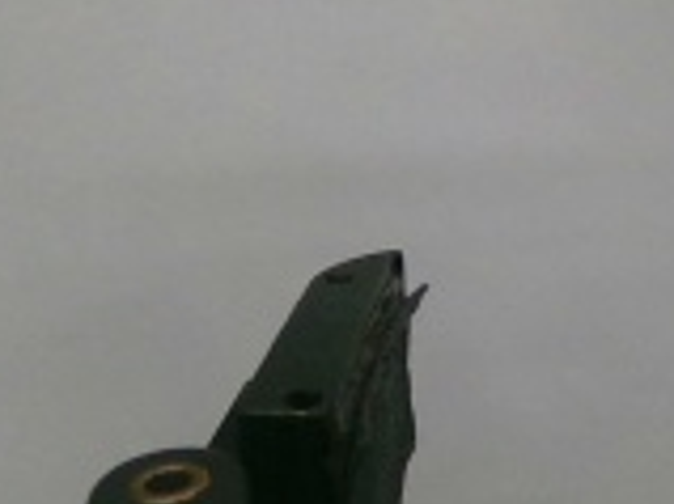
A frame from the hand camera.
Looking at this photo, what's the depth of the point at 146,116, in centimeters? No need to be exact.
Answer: 20 centimeters
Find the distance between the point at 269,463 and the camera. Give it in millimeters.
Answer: 73 millimeters
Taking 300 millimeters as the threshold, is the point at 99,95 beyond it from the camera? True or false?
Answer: False
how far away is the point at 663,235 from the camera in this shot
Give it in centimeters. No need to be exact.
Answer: 18 centimeters
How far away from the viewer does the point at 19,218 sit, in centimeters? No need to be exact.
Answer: 18 centimeters
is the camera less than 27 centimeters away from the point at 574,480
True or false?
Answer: True
